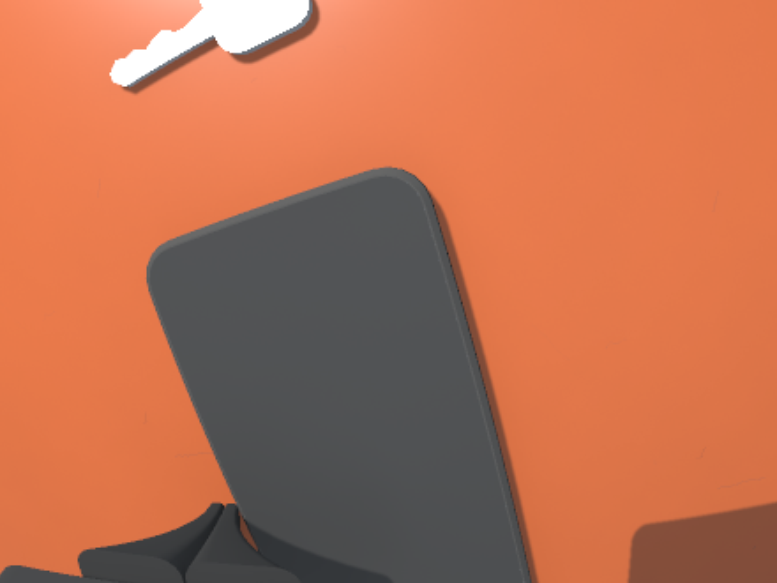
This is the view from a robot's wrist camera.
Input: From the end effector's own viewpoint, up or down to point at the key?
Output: up
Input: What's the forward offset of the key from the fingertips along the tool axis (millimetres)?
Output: 7
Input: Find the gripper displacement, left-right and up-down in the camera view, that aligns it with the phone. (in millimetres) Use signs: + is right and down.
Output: [39, -40]
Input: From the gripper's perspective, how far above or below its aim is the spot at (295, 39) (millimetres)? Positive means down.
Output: -130
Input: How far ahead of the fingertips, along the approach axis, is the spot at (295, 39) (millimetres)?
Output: 8
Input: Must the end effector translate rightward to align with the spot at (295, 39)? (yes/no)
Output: yes
